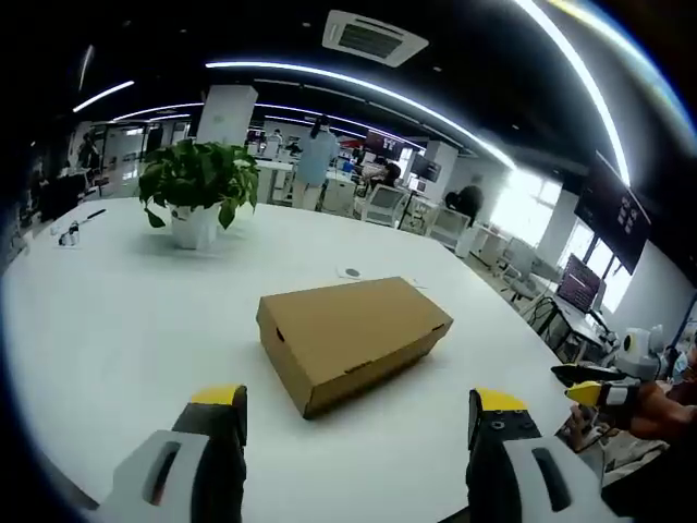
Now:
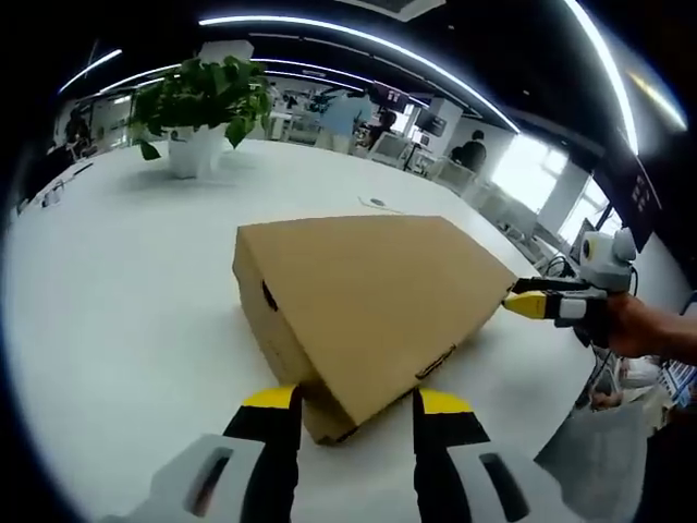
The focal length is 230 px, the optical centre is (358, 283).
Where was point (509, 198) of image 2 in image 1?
[507, 236]
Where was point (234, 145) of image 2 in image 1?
[225, 225]
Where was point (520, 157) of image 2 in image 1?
[516, 193]
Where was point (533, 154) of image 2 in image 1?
[528, 188]
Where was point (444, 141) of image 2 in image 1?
[441, 185]
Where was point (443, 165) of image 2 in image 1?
[439, 212]
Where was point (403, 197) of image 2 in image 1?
[382, 261]
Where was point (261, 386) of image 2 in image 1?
hidden
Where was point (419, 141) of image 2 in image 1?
[416, 187]
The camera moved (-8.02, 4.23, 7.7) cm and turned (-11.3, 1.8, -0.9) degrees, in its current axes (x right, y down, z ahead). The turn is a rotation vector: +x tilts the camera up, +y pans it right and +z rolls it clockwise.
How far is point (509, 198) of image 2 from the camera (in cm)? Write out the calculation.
Match in image 1: (507, 236)
Lens distortion: too large to triangulate
Depth ≈ 345.0 cm
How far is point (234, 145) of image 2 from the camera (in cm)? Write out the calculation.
Match in image 1: (225, 225)
Lens distortion: too large to triangulate
Depth ≈ 33.8 cm
